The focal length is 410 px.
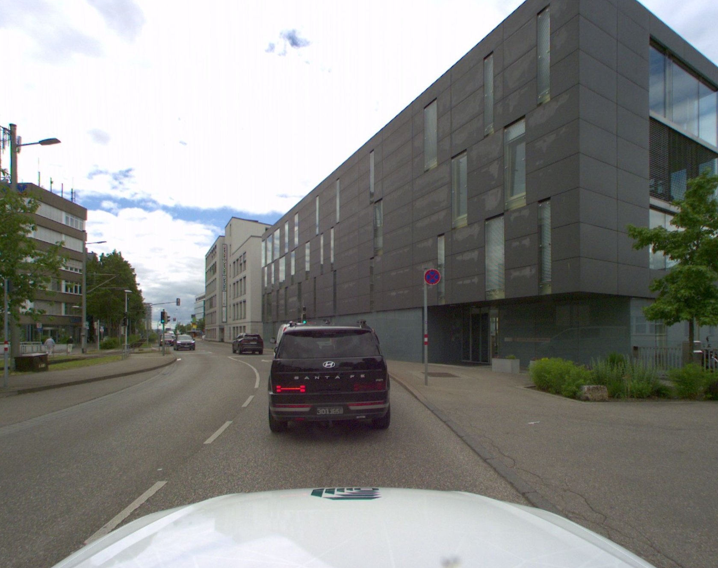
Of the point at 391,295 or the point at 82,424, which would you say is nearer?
the point at 82,424

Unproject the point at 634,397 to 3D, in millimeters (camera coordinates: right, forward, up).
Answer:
(6426, 9806, -2627)

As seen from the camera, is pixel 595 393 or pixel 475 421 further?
pixel 595 393

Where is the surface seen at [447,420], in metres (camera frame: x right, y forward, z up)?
(1.45, 6.73, -2.23)

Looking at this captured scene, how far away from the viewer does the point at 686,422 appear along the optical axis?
6763 mm

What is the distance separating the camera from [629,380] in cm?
1007

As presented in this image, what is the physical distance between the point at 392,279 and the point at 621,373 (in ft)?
44.1

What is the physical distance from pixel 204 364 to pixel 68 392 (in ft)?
34.1

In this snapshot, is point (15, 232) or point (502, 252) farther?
point (502, 252)

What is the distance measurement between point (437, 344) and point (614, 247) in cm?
891

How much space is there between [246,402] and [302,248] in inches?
1125

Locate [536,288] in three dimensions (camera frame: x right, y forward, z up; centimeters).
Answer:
(604, 1464, -20)

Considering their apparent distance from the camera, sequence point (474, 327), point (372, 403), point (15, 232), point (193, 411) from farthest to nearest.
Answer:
point (474, 327) > point (15, 232) > point (193, 411) > point (372, 403)

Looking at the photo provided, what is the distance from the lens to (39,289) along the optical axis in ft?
44.5

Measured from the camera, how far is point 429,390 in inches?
391

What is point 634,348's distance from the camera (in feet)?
48.8

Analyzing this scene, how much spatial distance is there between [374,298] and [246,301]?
1442 inches

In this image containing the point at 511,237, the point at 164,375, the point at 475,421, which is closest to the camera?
the point at 475,421

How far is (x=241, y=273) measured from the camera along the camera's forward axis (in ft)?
199

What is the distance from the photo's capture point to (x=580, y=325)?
16642 millimetres

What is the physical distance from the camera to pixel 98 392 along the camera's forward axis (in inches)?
448

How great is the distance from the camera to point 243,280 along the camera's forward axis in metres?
59.8

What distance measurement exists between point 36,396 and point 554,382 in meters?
13.3
